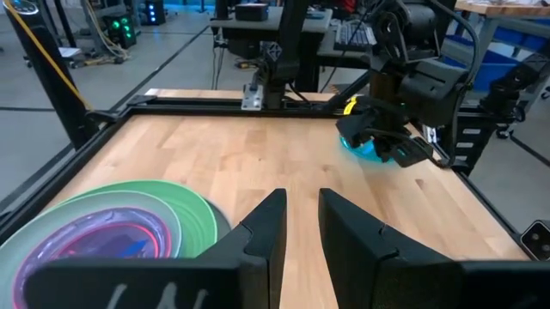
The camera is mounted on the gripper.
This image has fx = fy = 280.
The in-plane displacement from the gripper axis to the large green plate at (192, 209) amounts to 13.2 centimeters to the left and 14.8 centimeters down.
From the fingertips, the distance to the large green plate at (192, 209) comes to 31.8 centimeters.
